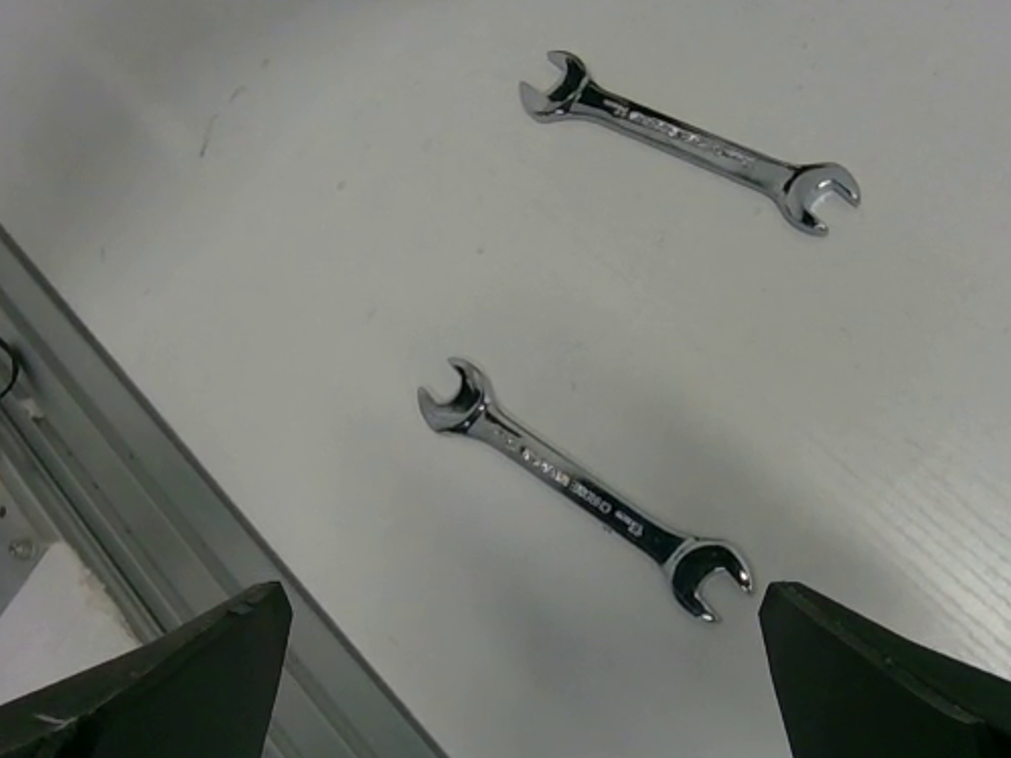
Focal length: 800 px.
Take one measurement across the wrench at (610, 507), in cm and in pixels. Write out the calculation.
Actual size ≈ 12.6 cm
Edges: (454, 395), (706, 576)
Size in the image = √((706 − 454)² + (576 − 395)²) = 310 px
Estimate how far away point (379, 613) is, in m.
0.335
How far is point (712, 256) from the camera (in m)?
0.301
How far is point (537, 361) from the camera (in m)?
0.322
